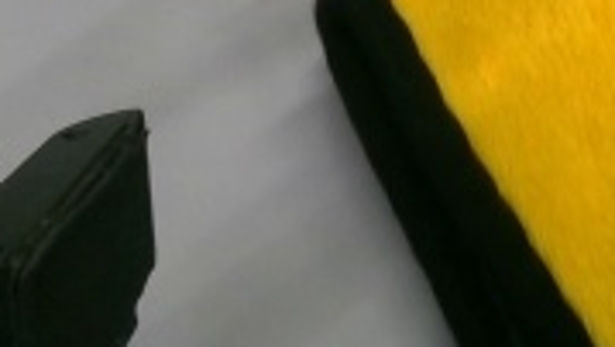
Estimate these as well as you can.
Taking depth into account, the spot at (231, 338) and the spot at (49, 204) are eight centimetres apart.
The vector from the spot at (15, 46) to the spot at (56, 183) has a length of ten centimetres.
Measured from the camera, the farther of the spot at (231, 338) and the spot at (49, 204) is the spot at (231, 338).
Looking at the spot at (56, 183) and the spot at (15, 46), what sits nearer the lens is the spot at (56, 183).
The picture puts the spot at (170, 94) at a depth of seventeen centimetres.
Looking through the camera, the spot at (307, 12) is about eighteen centimetres away.
